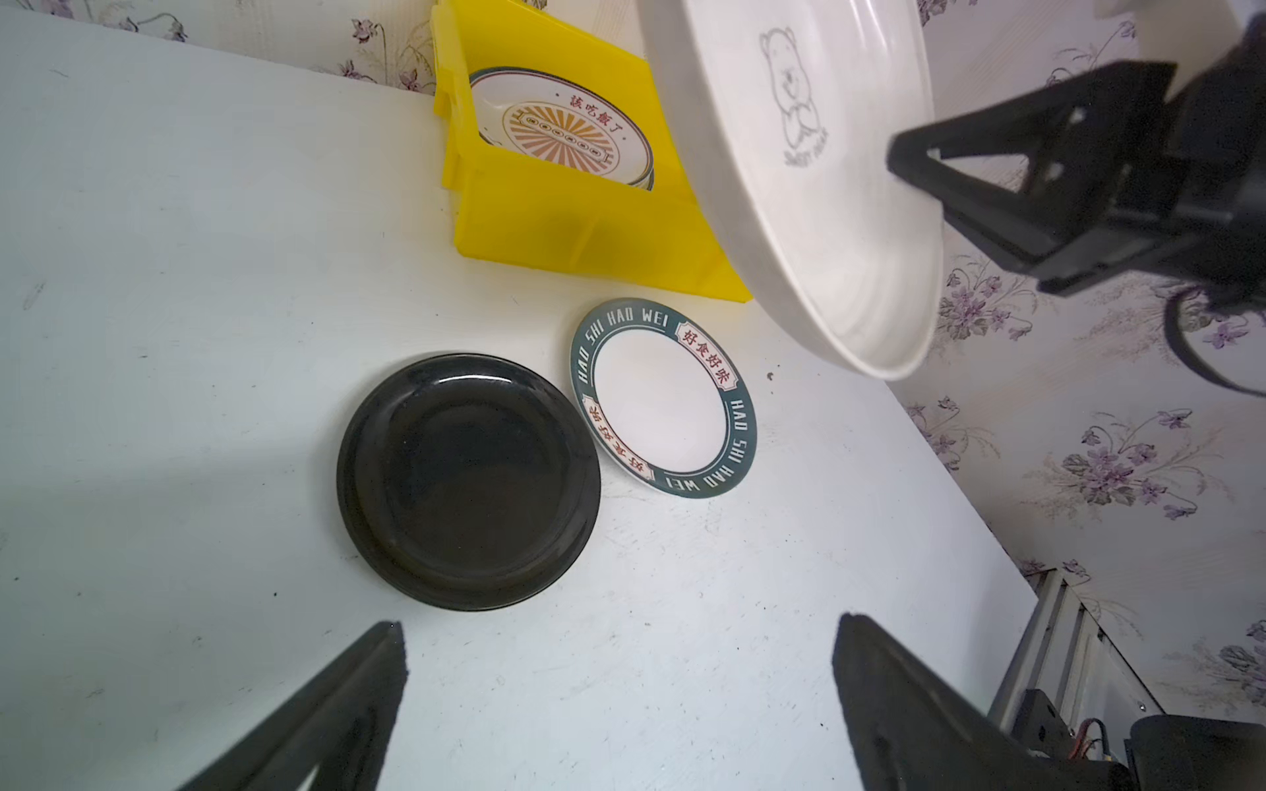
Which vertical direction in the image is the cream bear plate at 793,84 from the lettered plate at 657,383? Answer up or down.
Up
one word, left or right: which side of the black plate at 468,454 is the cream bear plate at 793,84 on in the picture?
Right
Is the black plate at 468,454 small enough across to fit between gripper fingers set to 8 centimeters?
No
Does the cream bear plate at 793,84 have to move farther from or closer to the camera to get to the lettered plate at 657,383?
Farther
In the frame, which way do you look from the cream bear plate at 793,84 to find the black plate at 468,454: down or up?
Down
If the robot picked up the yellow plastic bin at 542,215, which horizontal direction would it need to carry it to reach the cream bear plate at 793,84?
Right
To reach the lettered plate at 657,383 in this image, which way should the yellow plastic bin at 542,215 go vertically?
Down
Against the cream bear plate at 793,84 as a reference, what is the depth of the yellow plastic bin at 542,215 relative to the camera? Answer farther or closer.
Farther
